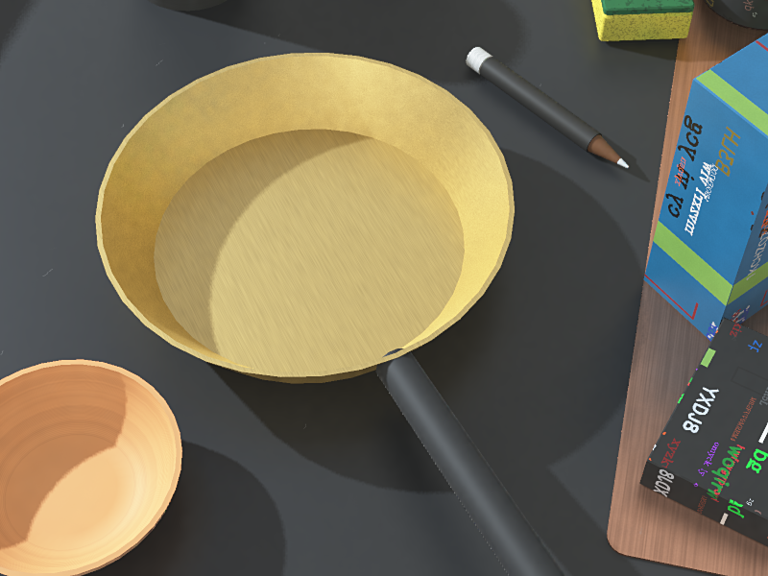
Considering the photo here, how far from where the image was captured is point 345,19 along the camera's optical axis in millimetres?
922

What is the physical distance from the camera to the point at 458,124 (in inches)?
32.08

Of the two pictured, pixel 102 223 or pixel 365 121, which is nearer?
pixel 102 223

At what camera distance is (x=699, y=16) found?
918 millimetres

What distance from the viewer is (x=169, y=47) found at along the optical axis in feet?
2.980

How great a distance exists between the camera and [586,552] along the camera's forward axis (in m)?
0.689

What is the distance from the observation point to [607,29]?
0.893 m

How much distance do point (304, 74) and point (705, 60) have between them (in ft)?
0.883

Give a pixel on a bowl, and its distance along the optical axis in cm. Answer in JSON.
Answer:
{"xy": [81, 467], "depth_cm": 71.6}

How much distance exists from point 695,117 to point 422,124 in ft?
0.694

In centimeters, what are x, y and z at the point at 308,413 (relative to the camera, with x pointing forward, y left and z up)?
(73.9, 4.2, -6.9)

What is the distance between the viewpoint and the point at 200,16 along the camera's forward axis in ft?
3.037

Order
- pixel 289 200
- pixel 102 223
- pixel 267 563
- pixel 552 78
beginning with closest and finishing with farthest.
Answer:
pixel 267 563 < pixel 102 223 < pixel 289 200 < pixel 552 78

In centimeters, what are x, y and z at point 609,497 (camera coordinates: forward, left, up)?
(70.7, -11.9, -11.1)

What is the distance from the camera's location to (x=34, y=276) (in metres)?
0.796

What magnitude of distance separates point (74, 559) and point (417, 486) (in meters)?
0.181

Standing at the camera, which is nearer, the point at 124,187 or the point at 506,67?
the point at 124,187

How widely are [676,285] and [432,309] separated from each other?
0.139m
